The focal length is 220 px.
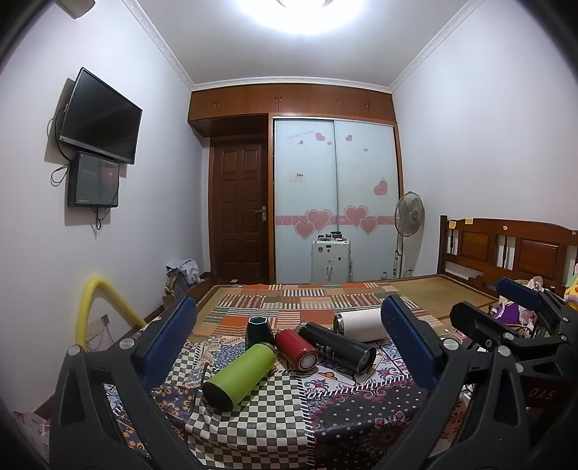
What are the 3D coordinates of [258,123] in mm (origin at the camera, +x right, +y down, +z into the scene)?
(-369, -1349, 2480)

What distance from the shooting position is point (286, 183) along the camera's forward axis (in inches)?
92.10

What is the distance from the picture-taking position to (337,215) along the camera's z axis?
2.360 metres

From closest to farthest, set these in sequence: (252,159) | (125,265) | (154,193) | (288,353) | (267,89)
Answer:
(288,353)
(125,265)
(154,193)
(267,89)
(252,159)

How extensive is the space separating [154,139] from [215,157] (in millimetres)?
1349

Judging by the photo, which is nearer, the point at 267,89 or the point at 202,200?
the point at 267,89

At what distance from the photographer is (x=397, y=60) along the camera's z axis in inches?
61.90

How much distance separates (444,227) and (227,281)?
8.552 ft

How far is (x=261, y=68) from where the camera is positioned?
1955mm

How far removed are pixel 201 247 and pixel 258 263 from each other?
2.665ft

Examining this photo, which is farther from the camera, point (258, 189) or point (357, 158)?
point (258, 189)

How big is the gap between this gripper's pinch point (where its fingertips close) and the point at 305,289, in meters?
1.391

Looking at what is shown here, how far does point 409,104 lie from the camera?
6.142ft

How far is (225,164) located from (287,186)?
3.585ft

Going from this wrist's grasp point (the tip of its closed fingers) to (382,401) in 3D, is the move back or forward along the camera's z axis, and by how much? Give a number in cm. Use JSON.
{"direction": "forward", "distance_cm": 14.0}

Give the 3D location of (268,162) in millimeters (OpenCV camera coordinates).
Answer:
(-214, -763, 2295)

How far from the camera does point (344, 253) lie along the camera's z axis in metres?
1.983

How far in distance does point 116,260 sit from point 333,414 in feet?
4.886

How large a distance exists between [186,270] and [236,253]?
109.6cm

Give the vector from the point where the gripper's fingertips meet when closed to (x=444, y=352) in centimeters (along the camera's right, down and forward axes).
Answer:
(5.9, 1.0, -7.1)

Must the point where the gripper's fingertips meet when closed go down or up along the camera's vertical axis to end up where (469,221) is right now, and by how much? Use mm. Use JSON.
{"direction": "up", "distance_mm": 125}

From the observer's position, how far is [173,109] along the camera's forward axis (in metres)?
1.803

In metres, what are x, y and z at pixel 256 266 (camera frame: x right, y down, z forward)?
(-0.432, 0.449, 2.937)

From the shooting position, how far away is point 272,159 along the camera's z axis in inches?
90.67

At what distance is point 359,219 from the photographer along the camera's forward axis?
7.738 ft

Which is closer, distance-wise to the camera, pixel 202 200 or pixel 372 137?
pixel 372 137

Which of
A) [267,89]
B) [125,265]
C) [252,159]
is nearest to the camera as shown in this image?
[125,265]
